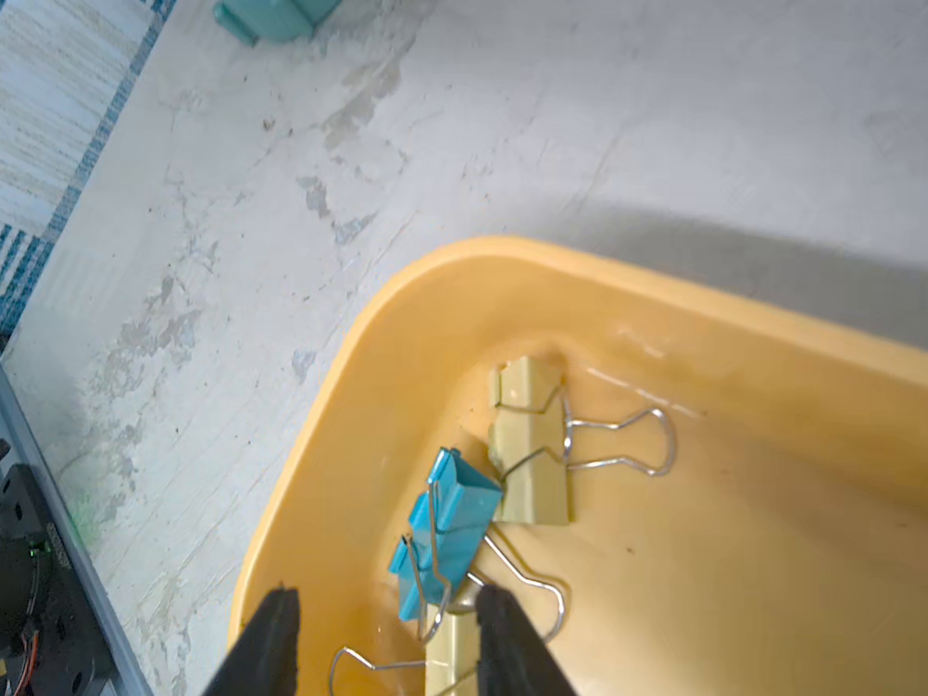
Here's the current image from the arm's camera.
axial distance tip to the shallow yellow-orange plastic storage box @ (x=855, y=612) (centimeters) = 3
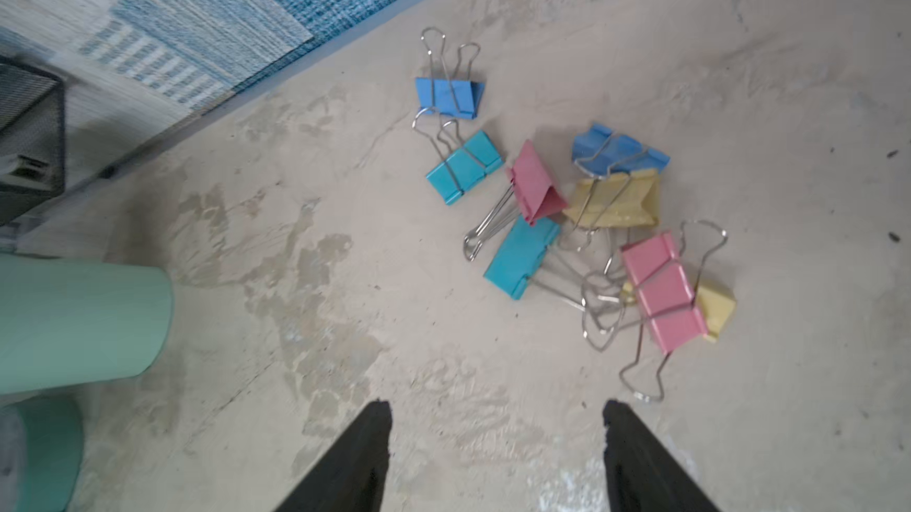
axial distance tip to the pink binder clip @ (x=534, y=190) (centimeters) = 13
